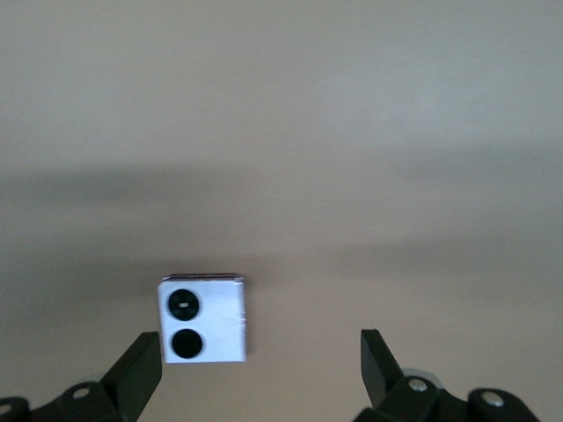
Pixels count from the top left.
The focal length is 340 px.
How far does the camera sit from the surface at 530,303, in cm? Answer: about 33.1 centimetres
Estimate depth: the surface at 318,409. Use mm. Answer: about 351 millimetres
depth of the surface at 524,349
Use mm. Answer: about 342 millimetres
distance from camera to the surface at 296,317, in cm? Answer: about 32.8 centimetres
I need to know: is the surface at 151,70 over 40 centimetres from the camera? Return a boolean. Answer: false
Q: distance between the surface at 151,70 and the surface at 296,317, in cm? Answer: about 25.4 centimetres
